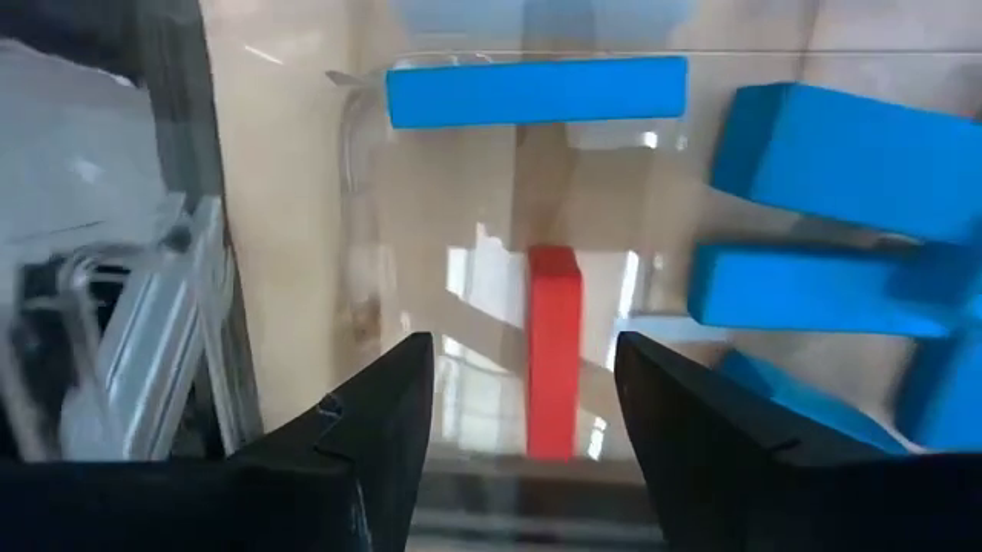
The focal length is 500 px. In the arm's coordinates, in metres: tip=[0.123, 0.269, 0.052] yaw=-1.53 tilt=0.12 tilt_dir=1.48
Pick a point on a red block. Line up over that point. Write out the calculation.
Red block: pixel (554, 270)
Spot straight below the gripper: (541, 303)
Offset right in the picture ~ 0.003 m
Offset up in the picture ~ 0.008 m
Picture right, in the arm's axes = (cos(yaw), sin(yaw)) = (cos(-1.53), sin(-1.53)) = (0.041, -0.999)
Picture up, in the arm's axes = (-sin(yaw), cos(yaw)) = (0.999, 0.041)
Move = offset right * picture right + offset up * picture up = 0.003 * (0.041, -0.999) + 0.008 * (0.999, 0.041) = (0.008, -0.003) m
Goal = tip + move = (0.123, 0.269) + (0.008, -0.003) = (0.131, 0.266) m
Length of the move = sqrt(0.008**2 + (-0.003)**2) = 0.009 m
Lined up to begin with (within 0.02 m)? 0.009 < 0.02, so yes
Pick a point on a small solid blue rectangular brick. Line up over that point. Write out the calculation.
Small solid blue rectangular brick: pixel (523, 92)
Spot straight below the gripper: (541, 303)
Offset right in the picture ~ -0.007 m
Offset up in the picture ~ 0.055 m
Picture right, in the arm's axes = (cos(yaw), sin(yaw)) = (cos(-1.53), sin(-1.53)) = (0.041, -0.999)
Picture up, in the arm's axes = (-sin(yaw), cos(yaw)) = (0.999, 0.041)
Move = offset right * picture right + offset up * picture up = -0.007 * (0.041, -0.999) + 0.055 * (0.999, 0.041) = (0.055, 0.009) m
Goal = tip + move = (0.123, 0.269) + (0.055, 0.009) = (0.178, 0.278) m
Length of the move = sqrt(0.055**2 + 0.009**2) = 0.056 m
Lined up to begin with (within 0.02 m)? 0.056 >= 0.02, so no
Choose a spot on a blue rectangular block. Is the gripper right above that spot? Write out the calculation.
Blue rectangular block: pixel (939, 405)
Spot straight below the gripper: (541, 303)
Offset right in the picture ~ 0.130 m
Offset up in the picture ~ -0.039 m
Picture right, in the arm's axes = (cos(yaw), sin(yaw)) = (cos(-1.53), sin(-1.53)) = (0.041, -0.999)
Picture up, in the arm's axes = (-sin(yaw), cos(yaw)) = (0.999, 0.041)
Move = offset right * picture right + offset up * picture up = 0.130 * (0.041, -0.999) + (-0.039) * (0.999, 0.041) = (-0.034, -0.131) m
Goal = tip + move = (0.123, 0.269) + (-0.034, -0.131) = (0.089, 0.138) m
Length of the move = sqrt((-0.034)**2 + (-0.131)**2) = 0.135 m
Lined up (within 0.02 m)? 0.135 >= 0.02, so no
